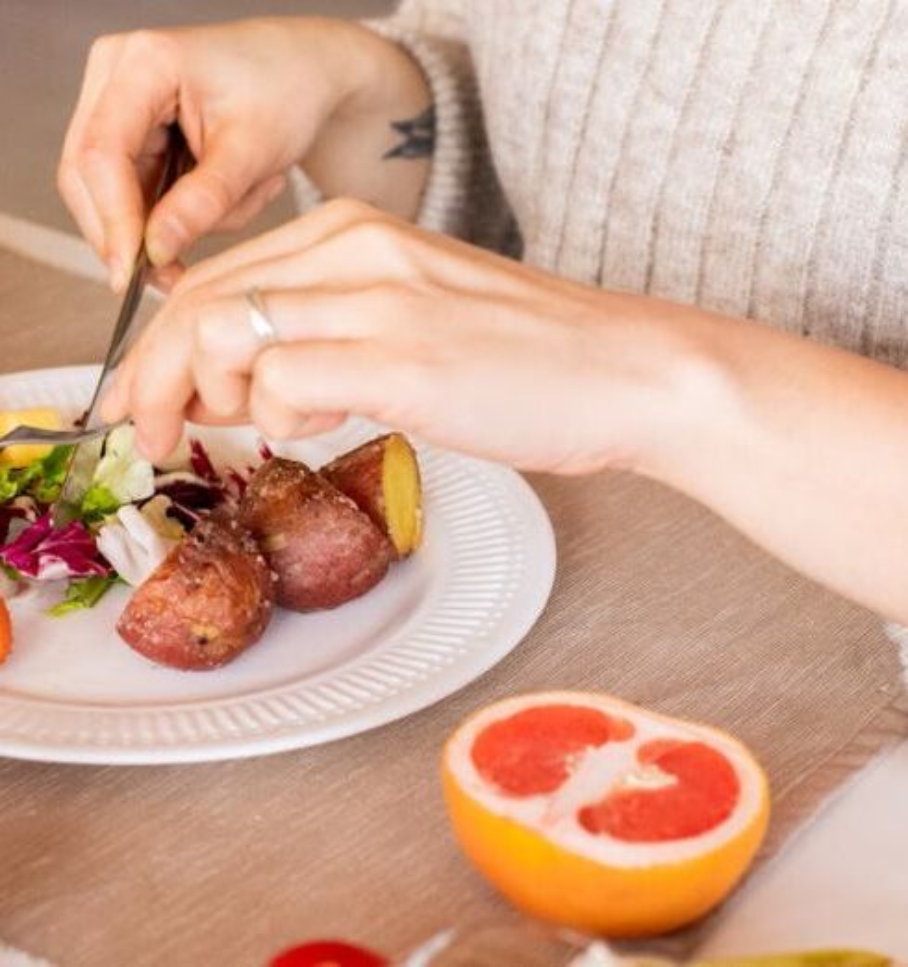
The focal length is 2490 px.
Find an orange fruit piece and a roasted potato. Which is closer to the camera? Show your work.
Orange fruit piece: at (603, 810), depth ~ 70.1 cm
Roasted potato: at (202, 599), depth ~ 83.0 cm
Compare the depths: 70.1 < 83.0
Answer: orange fruit piece
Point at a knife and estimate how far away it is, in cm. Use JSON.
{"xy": [115, 347], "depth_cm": 94.0}
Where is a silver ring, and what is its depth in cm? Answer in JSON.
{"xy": [260, 319], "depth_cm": 76.5}
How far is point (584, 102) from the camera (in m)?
1.186
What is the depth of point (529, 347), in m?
0.763
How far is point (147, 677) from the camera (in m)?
0.836
